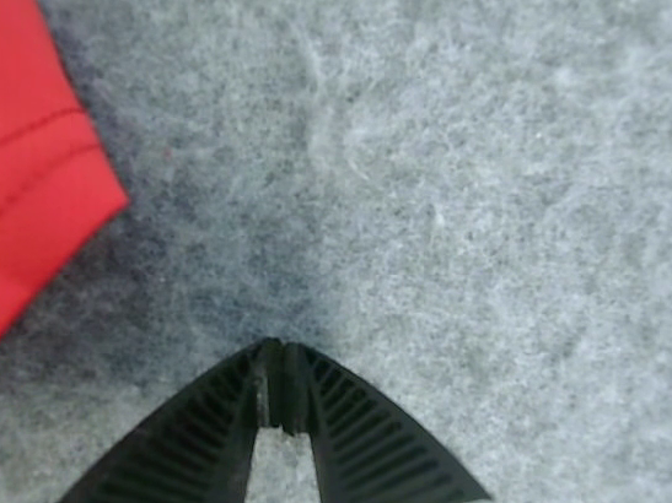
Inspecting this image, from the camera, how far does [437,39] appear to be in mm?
115

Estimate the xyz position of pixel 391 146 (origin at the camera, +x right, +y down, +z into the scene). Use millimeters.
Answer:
(12, -22, 118)

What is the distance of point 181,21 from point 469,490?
104 millimetres

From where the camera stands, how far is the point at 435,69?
4.56 inches

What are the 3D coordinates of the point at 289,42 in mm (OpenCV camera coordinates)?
(-10, -44, 117)

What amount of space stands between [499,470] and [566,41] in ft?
0.308

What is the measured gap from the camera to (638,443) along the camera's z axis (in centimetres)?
12.1

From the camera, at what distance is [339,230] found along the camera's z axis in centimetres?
12.0

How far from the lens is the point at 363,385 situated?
0.339 ft

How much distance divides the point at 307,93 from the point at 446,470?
0.078 m

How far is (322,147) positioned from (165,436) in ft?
0.210

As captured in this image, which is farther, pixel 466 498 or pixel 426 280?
pixel 426 280

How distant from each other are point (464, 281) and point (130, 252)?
73 millimetres

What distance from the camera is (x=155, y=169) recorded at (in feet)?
0.396

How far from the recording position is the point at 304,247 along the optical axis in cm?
12.1

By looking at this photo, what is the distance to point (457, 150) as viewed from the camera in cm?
11.7

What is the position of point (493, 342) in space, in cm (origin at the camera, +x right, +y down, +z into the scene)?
(3.5, 2.0, 12.0)

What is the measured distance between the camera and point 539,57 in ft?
0.376

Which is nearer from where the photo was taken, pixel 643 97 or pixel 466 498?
pixel 466 498

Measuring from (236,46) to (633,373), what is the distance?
11.1 cm

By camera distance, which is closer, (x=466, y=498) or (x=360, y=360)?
(x=466, y=498)
